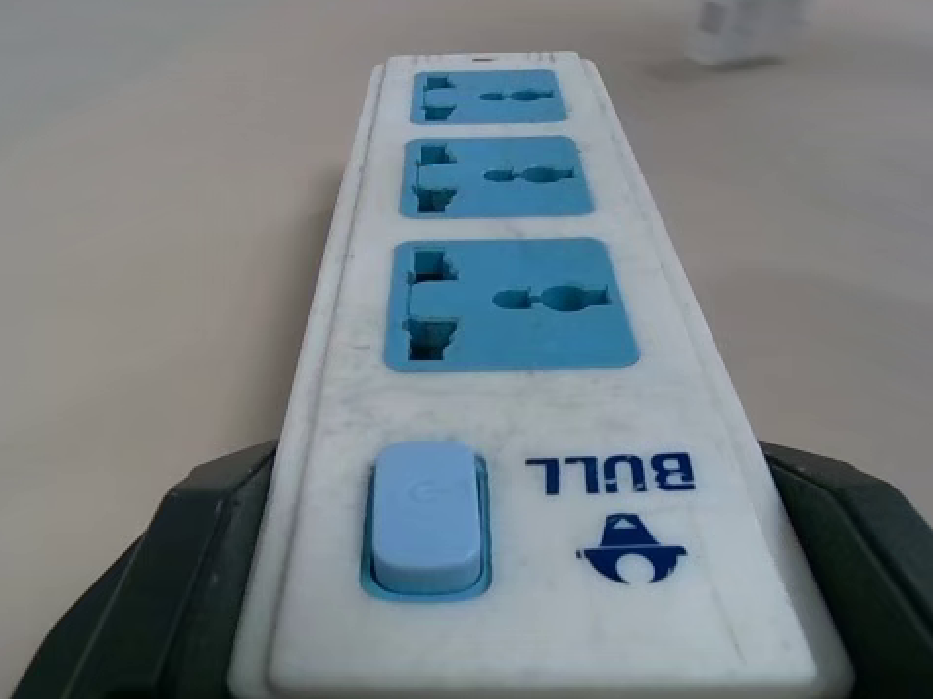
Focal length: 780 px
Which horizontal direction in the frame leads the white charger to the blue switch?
left
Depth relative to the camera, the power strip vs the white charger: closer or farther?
closer
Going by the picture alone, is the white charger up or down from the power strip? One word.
up
